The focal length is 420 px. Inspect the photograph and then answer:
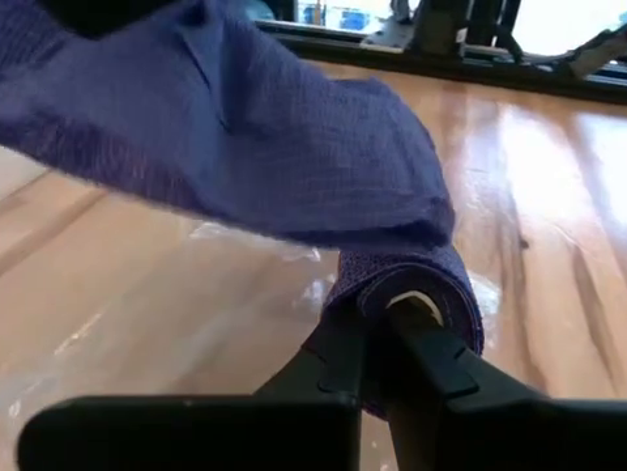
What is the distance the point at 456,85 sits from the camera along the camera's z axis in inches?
17.87

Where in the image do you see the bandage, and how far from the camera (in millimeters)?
(404,296), 96 millimeters

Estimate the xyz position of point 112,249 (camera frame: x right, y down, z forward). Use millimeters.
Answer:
(-104, 7, 221)

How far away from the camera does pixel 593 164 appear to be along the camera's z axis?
12.78 inches

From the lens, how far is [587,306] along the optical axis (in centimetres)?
20.2

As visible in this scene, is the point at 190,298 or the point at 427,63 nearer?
the point at 190,298

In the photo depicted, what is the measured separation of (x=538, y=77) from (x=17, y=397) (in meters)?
0.50

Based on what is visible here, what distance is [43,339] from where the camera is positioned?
17.4cm

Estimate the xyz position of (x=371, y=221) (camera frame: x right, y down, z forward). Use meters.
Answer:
(0.014, -0.003, 0.105)

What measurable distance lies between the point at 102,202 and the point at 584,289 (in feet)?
0.89

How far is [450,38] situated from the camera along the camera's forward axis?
0.46m

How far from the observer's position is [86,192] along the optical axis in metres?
0.26

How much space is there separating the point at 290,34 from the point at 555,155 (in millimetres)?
351

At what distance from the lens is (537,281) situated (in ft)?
0.71

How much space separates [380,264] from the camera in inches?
3.76

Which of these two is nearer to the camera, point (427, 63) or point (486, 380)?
point (486, 380)

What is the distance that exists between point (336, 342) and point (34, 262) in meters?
0.20

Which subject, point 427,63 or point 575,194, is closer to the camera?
point 575,194
